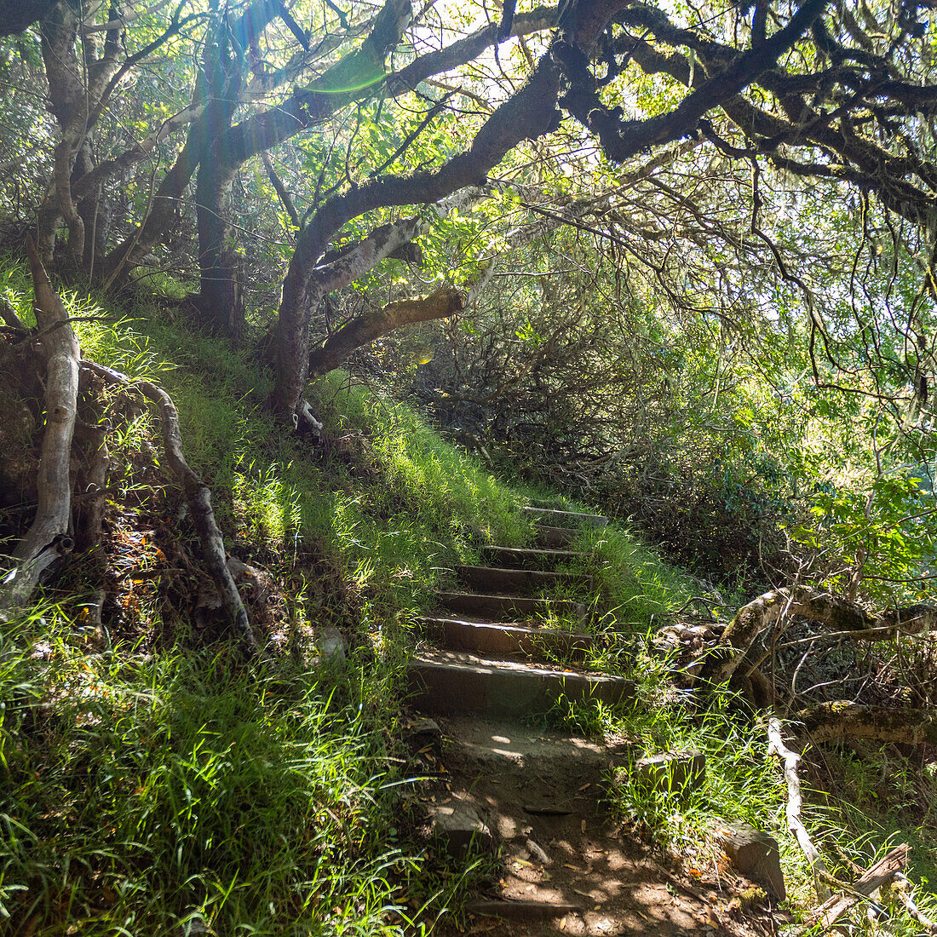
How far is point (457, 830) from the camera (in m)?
2.318
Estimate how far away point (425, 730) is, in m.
2.934
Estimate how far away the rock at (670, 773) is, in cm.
281.4
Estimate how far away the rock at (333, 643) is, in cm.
292.2
